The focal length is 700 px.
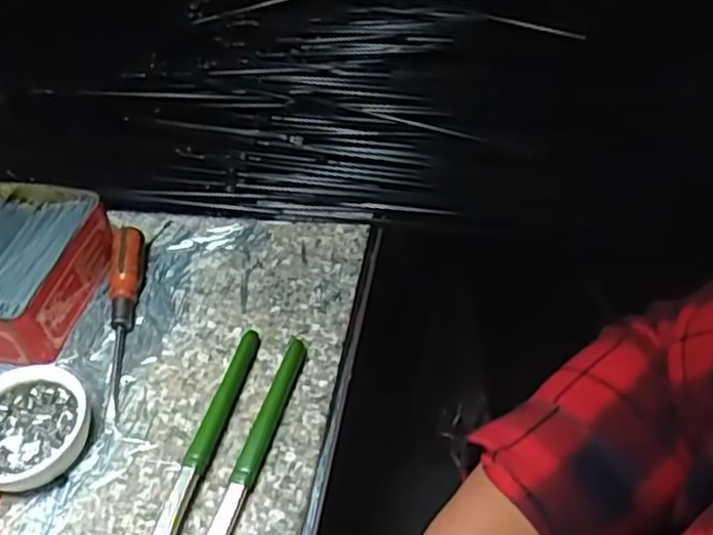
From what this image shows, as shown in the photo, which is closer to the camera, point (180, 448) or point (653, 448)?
point (653, 448)

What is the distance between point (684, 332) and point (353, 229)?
0.245 meters

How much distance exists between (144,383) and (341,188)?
0.693ft

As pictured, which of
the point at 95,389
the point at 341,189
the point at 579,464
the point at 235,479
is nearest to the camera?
the point at 579,464

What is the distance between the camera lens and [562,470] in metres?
0.328

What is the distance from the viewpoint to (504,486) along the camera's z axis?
0.325 m

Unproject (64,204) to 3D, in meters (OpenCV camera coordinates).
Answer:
(-0.211, -0.045, 0.501)

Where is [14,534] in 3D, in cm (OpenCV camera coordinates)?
(-18.2, 14.2, 37.0)

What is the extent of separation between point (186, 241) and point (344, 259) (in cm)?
12.1

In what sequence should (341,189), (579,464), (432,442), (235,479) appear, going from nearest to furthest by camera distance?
1. (579,464)
2. (235,479)
3. (341,189)
4. (432,442)

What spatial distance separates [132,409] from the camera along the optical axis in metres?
0.421

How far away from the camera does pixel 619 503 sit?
33.2 centimetres

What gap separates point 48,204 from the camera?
20.00 inches

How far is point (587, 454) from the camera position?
0.334m

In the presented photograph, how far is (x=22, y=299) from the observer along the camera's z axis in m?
0.435

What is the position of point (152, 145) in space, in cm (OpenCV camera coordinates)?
(-16.8, -10.1, 57.3)

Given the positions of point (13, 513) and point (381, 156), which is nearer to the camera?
point (13, 513)

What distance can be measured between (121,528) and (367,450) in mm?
525

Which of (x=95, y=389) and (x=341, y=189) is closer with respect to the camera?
(x=95, y=389)

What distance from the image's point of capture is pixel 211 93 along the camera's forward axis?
559 millimetres

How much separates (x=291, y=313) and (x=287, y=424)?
0.086 meters

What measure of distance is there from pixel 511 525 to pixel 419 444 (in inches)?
23.59

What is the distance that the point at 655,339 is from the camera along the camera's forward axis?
0.366 metres
